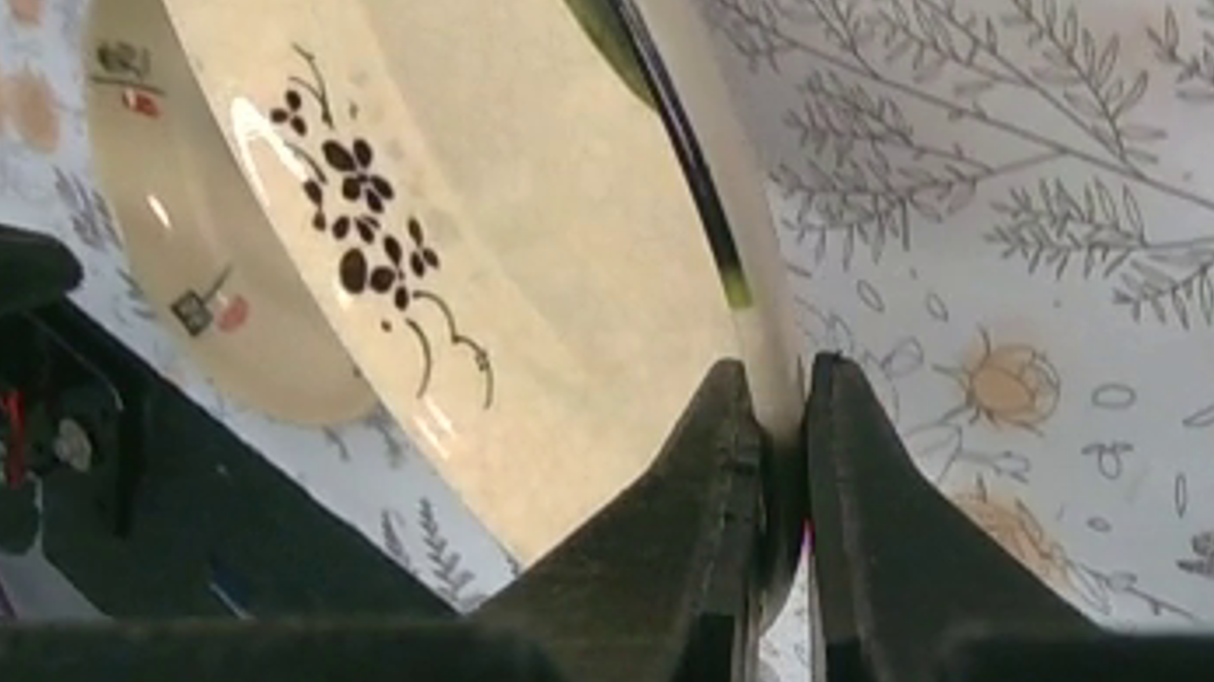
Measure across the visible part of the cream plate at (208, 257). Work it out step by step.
Actual size ~ 13.1 cm
Opposite edges: (87, 15), (296, 420)
Apparent size = sqrt((296 - 87)**2 + (420 - 15)**2) = 456 px
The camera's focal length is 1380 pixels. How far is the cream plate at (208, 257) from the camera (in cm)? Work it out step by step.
Distance = focal length * actual size / apparent size = 1380 * 13.1 / 456 = 39.6 cm
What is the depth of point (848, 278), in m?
0.289
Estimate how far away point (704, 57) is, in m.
0.115
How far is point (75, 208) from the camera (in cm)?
45.8
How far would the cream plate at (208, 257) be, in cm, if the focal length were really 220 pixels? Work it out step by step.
Distance = focal length * actual size / apparent size = 220 * 13.1 / 456 = 6.3 cm
